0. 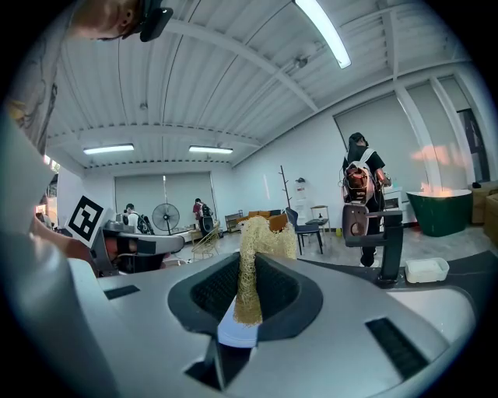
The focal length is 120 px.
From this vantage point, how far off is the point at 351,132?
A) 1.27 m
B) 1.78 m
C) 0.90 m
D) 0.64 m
B) 1.78 m
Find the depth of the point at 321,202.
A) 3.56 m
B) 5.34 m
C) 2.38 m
C) 2.38 m
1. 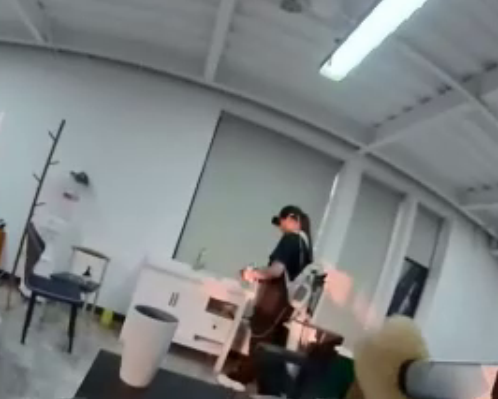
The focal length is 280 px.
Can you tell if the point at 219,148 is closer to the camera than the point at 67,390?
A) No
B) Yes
A) No
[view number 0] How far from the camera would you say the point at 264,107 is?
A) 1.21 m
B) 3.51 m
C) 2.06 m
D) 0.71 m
C) 2.06 m
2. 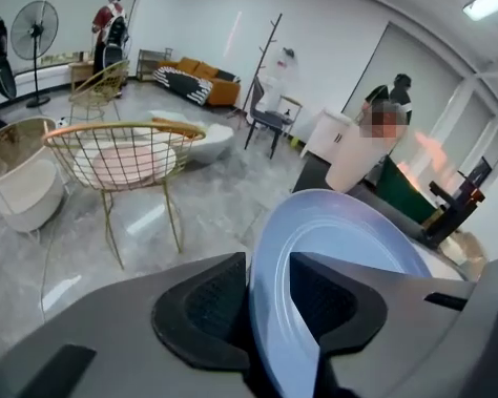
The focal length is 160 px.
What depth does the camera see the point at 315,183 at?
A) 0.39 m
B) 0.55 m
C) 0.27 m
C) 0.27 m
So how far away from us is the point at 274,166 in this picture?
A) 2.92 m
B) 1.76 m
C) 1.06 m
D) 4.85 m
B) 1.76 m
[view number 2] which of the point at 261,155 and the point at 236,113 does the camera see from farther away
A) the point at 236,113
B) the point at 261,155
A) the point at 236,113
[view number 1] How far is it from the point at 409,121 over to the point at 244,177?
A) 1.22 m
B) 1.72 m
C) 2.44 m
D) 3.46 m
B) 1.72 m
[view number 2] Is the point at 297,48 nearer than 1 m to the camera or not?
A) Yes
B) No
B) No
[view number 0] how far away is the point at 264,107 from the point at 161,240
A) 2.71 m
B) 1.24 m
A) 2.71 m
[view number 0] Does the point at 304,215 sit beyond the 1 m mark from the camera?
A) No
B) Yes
B) Yes
